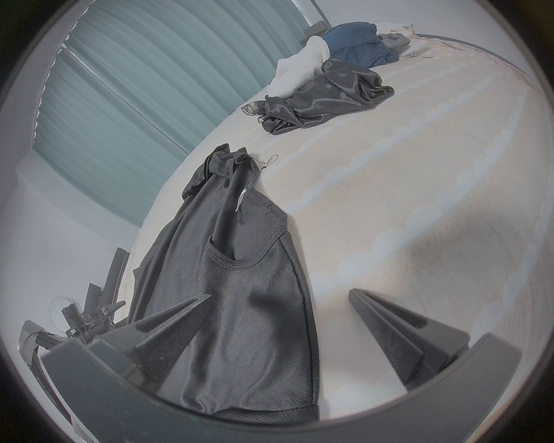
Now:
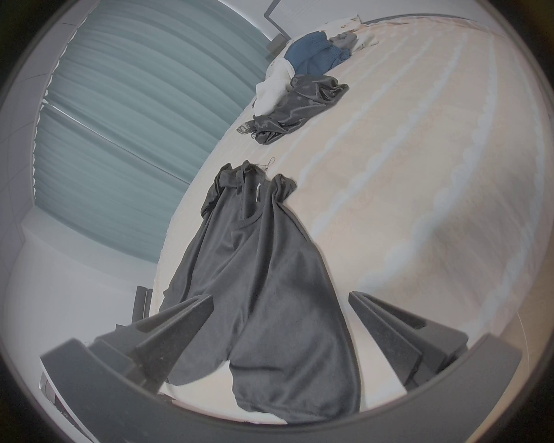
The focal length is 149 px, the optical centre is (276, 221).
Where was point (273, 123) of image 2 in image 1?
[287, 110]
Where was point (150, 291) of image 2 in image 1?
[127, 256]
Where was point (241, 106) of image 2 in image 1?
[261, 84]
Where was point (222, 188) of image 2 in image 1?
[210, 173]
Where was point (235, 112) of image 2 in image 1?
[253, 90]
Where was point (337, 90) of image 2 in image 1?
[379, 91]
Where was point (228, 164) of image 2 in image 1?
[226, 146]
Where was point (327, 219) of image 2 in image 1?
[326, 288]
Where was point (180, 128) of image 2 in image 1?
[191, 93]
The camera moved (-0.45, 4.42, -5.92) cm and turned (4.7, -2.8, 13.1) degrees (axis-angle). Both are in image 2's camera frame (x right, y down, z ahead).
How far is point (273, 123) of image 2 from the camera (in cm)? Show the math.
Same point in image 1: (287, 110)
Lens distortion: too large to triangulate
Depth by eye ~ 27.5 cm
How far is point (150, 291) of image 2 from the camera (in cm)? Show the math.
Same point in image 1: (127, 256)
Lens distortion: too large to triangulate
Depth by eye ~ 174.0 cm
